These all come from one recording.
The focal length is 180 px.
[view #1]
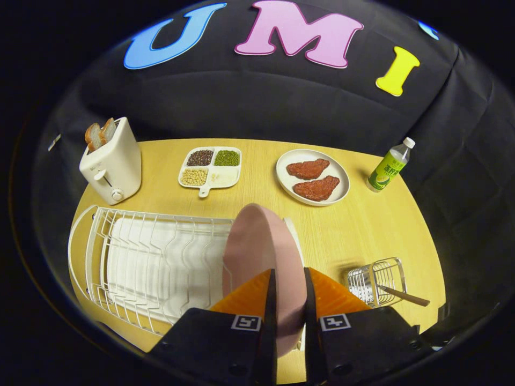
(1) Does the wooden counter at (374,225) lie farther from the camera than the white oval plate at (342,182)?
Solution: no
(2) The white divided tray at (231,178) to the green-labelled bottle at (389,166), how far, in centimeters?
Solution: My estimate is 40.8 centimeters.
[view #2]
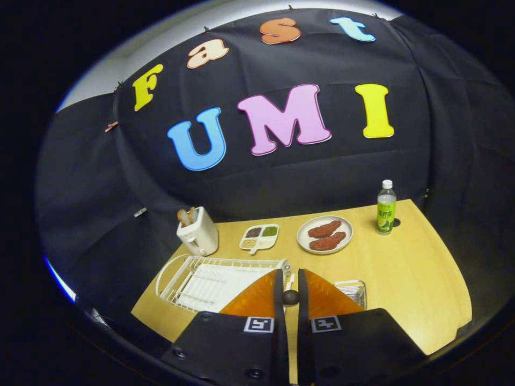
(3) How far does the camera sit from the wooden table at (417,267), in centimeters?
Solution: Approximately 28.5 centimeters.
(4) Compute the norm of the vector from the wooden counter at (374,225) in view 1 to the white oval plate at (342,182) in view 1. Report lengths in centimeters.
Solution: Close to 16.0 centimeters.
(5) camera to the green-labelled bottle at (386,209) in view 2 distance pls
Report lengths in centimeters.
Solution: Estimated at 41.9 centimeters.
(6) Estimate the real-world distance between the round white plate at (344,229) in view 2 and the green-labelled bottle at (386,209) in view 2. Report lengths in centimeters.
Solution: 18.4 centimeters or so.
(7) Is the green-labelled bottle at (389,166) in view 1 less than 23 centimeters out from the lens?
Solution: no
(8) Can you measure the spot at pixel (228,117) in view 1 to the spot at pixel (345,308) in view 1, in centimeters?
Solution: It's about 60.9 centimeters.
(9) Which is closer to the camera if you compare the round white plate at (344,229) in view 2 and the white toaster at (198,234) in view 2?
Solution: Closer: the round white plate
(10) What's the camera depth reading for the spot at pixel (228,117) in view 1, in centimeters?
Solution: That's 53.4 centimeters.
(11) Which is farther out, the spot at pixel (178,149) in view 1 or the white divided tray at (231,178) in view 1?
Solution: The spot at pixel (178,149) in view 1 is the more distant one.
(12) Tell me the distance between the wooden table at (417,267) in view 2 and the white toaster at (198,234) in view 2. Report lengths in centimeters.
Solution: My estimate is 75.9 centimeters.
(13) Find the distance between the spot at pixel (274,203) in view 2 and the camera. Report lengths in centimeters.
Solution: Depth: 85.8 centimeters.
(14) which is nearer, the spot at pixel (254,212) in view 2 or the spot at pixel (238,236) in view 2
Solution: The spot at pixel (238,236) in view 2.
